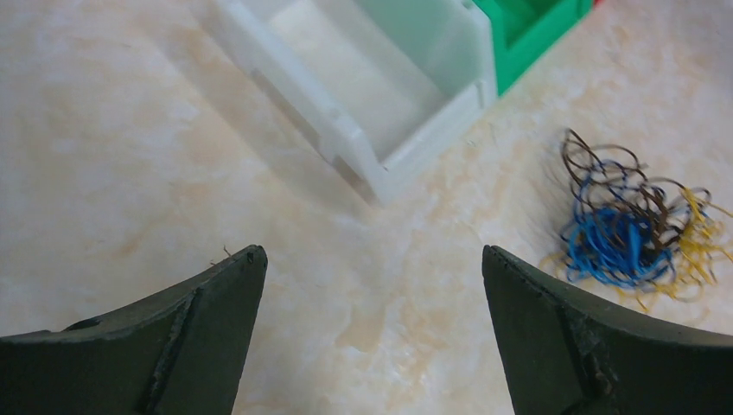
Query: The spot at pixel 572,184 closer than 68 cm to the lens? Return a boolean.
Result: true
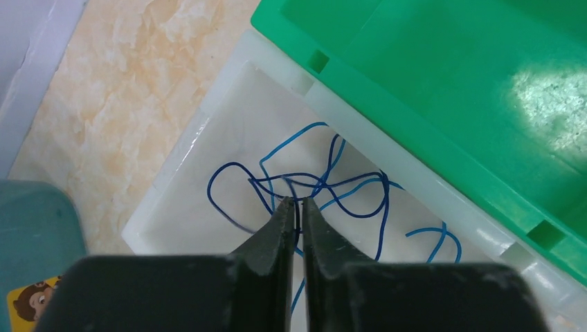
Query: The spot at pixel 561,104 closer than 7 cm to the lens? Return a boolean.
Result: false
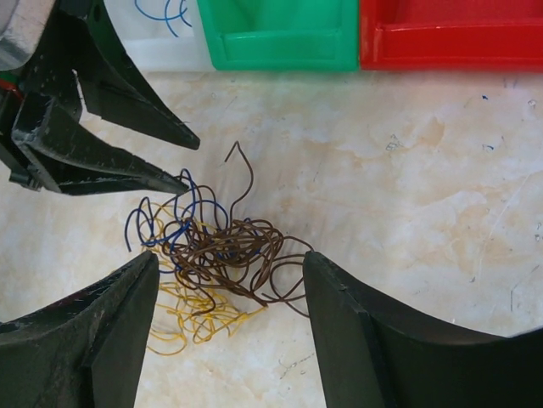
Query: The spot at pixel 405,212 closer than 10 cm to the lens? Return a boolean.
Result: false
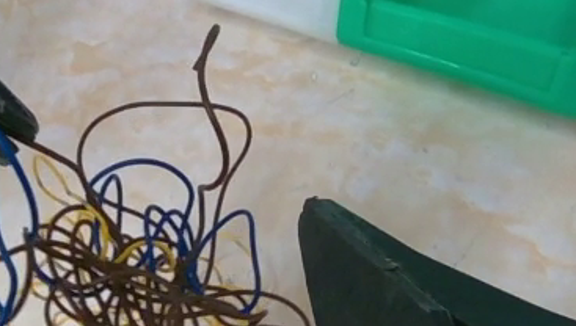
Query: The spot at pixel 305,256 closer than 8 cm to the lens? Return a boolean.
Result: false
